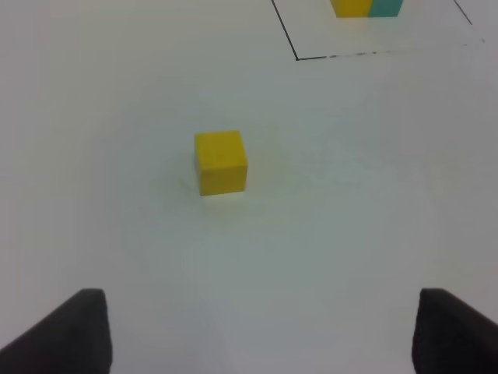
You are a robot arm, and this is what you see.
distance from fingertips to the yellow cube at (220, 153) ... 26.8 centimetres
